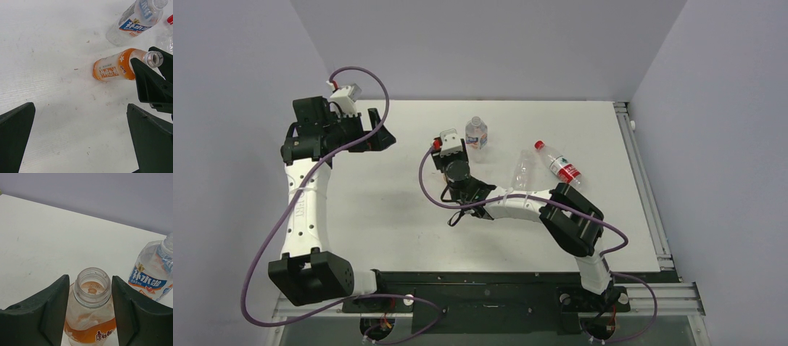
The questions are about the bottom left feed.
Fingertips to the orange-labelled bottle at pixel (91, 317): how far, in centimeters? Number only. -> 3.5
